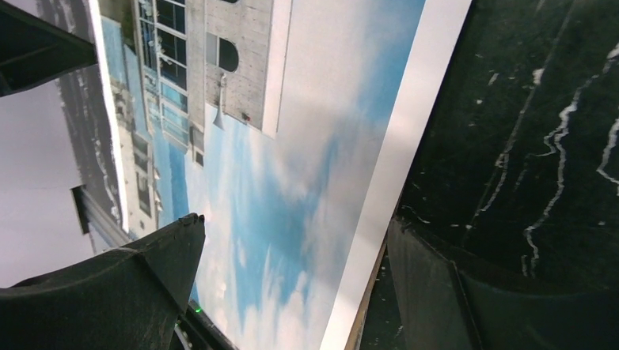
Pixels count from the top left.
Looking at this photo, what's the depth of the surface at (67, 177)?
0.513 m
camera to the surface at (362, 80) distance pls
0.140 m
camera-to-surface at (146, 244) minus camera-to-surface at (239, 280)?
-0.157 m
